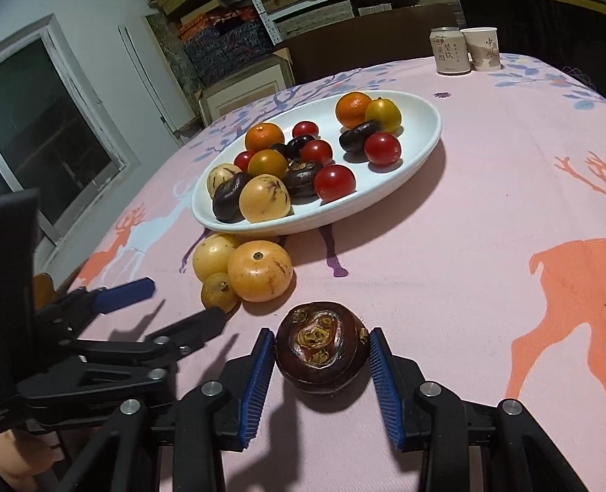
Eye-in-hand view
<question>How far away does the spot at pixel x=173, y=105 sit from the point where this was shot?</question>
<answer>The distance between the lens and the spot at pixel x=173, y=105 is 143.4cm.</answer>
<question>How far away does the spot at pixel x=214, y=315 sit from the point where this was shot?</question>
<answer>The distance between the lens and the spot at pixel x=214, y=315 is 15.6cm.</answer>
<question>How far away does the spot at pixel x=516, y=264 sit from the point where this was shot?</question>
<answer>The distance between the lens and the spot at pixel x=516, y=264 is 12.6cm.</answer>
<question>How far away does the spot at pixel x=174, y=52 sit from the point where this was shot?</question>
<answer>The distance between the lens and the spot at pixel x=174, y=52 is 134.2cm.</answer>
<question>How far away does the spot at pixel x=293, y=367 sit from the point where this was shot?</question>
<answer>The distance between the lens and the spot at pixel x=293, y=367 is 10.7cm.</answer>
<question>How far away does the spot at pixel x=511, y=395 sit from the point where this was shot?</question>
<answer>The distance between the lens and the spot at pixel x=511, y=395 is 8.5cm.</answer>
